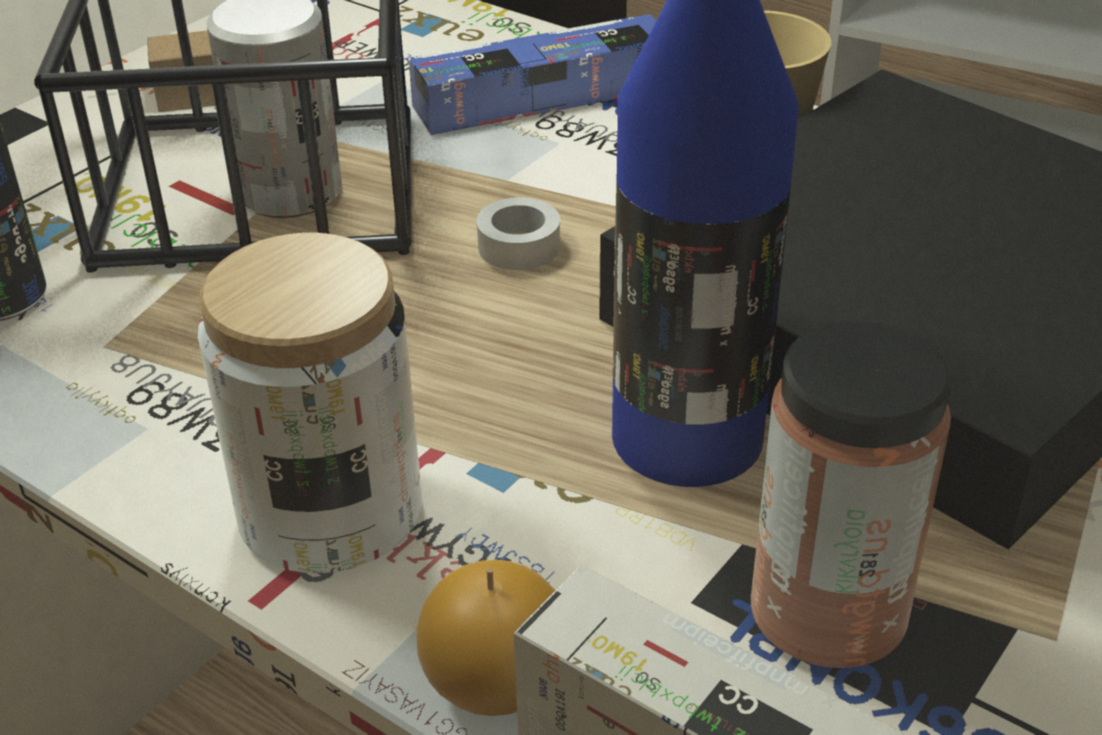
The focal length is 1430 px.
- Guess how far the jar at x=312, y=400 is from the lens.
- 579 millimetres
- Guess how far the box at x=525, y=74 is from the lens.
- 958 millimetres
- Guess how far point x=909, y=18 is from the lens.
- 1741 millimetres
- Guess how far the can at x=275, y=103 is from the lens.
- 829 millimetres
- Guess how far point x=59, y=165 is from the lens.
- 794 millimetres
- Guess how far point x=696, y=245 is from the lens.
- 603 millimetres
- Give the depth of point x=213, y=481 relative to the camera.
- 697 millimetres
